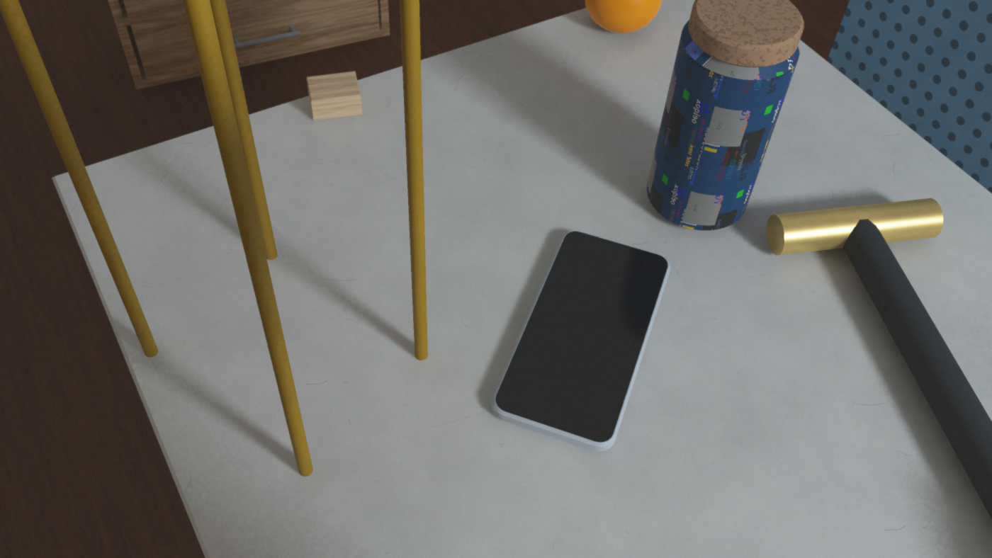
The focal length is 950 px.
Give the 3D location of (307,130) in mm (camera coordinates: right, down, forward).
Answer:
(-135, -106, 680)

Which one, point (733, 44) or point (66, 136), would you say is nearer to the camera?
point (66, 136)

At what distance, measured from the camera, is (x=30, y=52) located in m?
0.39

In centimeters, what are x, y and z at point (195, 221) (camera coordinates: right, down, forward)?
(-19.7, -3.8, 61.9)

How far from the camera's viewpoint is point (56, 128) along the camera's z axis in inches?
16.37

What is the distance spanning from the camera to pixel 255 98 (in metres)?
1.96

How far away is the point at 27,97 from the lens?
1928mm

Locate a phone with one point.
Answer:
[582, 341]

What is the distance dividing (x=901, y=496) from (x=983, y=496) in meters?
0.04

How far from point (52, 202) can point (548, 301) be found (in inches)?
57.19

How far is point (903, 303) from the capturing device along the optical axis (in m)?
0.57

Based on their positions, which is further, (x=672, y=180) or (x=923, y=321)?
(x=672, y=180)

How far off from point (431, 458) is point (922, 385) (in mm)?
284

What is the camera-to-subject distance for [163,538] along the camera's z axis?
1341mm

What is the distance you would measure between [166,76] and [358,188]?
1474 millimetres

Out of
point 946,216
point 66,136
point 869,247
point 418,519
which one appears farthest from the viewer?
point 946,216

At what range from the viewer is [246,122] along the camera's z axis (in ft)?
1.69

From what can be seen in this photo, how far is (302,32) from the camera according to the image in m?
2.00

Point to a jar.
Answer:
(722, 108)
